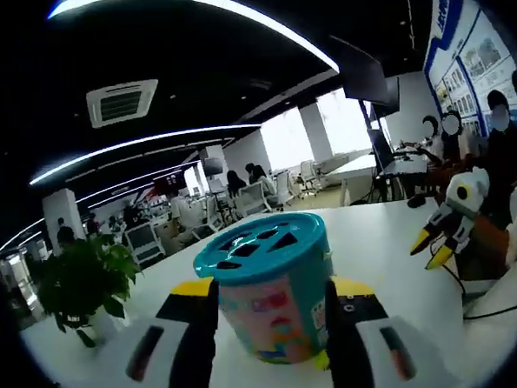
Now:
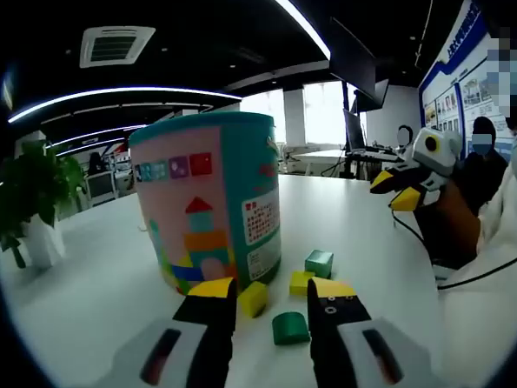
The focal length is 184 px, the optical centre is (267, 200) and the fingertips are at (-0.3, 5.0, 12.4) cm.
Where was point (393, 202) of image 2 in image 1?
[430, 262]
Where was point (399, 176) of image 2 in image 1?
[435, 229]
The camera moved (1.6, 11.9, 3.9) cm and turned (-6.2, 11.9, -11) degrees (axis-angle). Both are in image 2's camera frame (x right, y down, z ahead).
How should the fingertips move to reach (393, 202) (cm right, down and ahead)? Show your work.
Match in image 1: (430, 262)
Lens distortion: too large to triangulate
Depth ≈ 19.6 cm
Right of the camera ≈ 16.2 cm
Down from the camera ≈ 0.2 cm
From the fingertips = (right, down, depth) − fingertips = (16.2, 0.2, 19.6) − (-0.3, 5.0, 12.4) = (16.5, -4.8, 7.2) cm
Between the fingers? no
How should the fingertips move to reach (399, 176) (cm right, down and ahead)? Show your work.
Match in image 1: (435, 229)
Lens distortion: too large to triangulate
Depth ≈ 22.7 cm
Right of the camera ≈ 20.3 cm
Down from the camera ≈ -3.7 cm
From the fingertips = (right, down, depth) − fingertips = (20.3, -3.7, 22.7) − (-0.3, 5.0, 12.4) = (20.6, -8.7, 10.3) cm
Between the fingers? no
